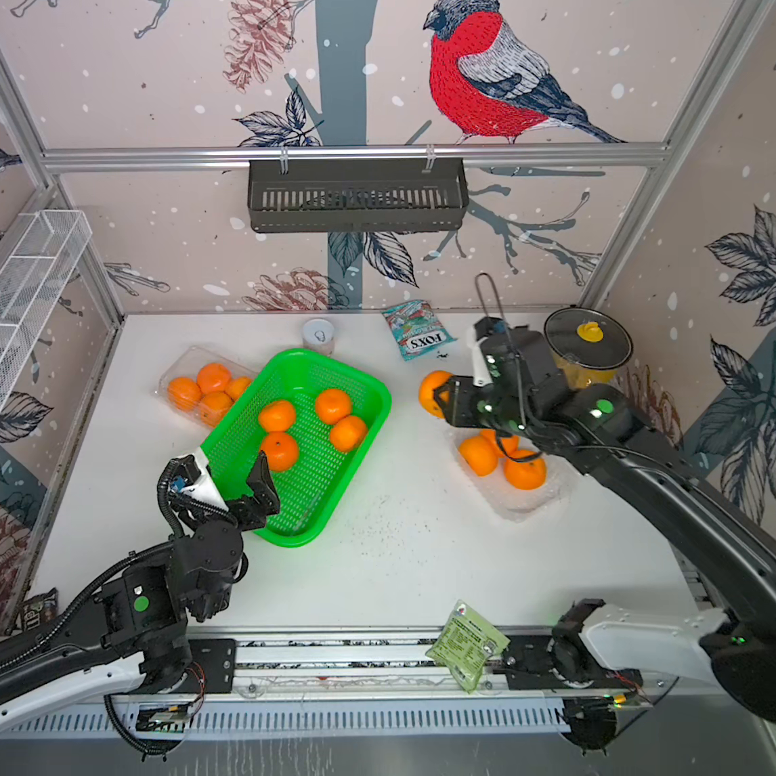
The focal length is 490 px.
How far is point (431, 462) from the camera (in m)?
0.971
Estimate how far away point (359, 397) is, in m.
1.012
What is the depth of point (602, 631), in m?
0.613
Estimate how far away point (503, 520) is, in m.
0.893
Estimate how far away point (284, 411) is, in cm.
96.9
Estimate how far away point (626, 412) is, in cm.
48.6
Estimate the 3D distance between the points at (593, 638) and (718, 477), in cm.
41.5
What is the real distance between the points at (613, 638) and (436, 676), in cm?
27.4
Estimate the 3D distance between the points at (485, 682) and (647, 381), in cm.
67.7
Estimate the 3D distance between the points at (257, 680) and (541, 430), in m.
0.577
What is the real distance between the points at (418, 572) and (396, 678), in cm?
16.2
